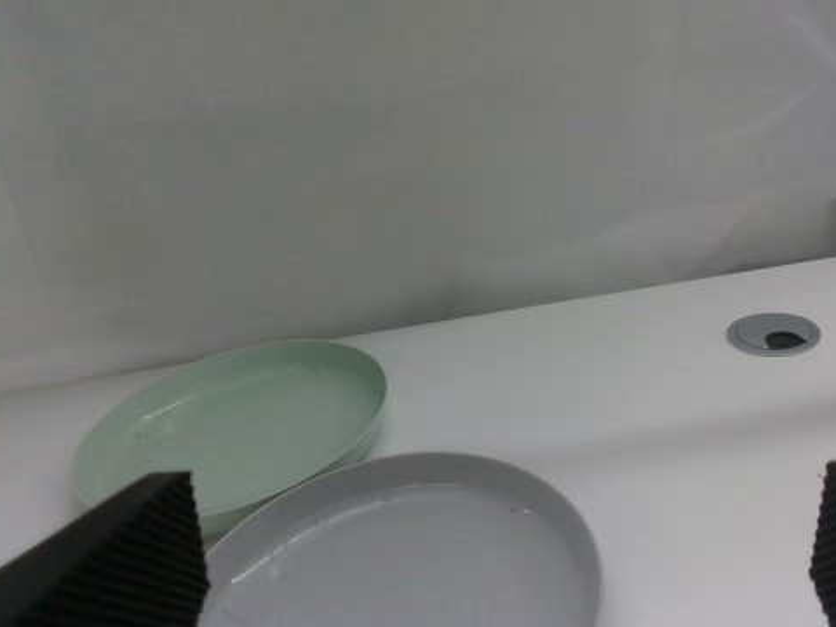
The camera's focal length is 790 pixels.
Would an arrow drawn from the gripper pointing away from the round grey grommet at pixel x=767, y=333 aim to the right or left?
left

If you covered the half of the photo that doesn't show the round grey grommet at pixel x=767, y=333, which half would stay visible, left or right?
right

